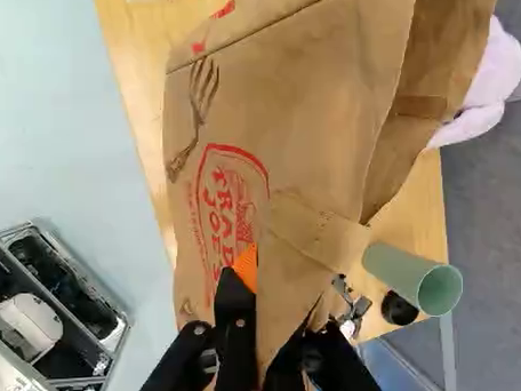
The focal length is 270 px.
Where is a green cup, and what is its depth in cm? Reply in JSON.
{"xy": [426, 293], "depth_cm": 47.9}
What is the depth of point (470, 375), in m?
0.73
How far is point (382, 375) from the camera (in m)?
1.25
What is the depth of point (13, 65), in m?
0.95
